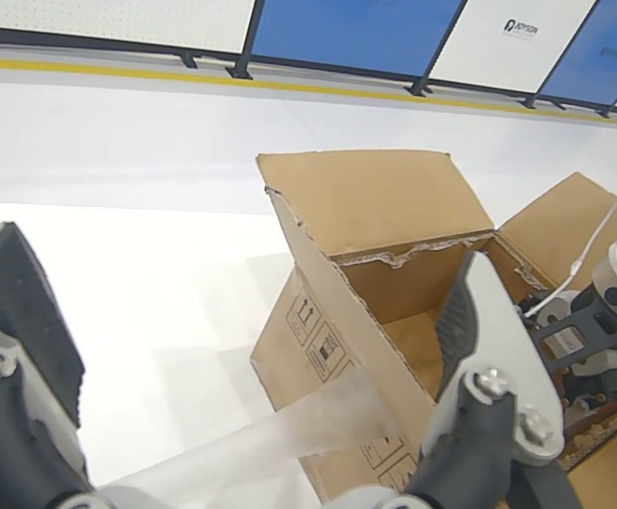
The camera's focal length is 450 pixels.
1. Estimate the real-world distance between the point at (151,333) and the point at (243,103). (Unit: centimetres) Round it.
about 205 cm
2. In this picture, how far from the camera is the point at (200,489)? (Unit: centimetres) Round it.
about 38 cm
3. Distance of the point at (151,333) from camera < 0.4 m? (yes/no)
no
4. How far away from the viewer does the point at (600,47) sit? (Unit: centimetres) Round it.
about 382 cm
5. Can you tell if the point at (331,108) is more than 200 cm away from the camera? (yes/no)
yes
